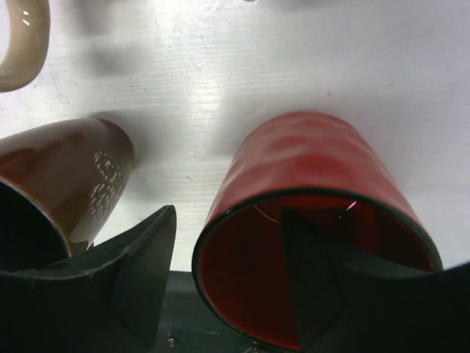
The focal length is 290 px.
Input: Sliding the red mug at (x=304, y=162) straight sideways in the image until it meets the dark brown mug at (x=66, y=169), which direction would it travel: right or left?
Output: left
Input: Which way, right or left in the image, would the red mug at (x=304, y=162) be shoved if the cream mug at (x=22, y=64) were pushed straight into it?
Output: right
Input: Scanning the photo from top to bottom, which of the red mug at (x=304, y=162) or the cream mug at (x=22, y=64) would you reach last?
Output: the red mug
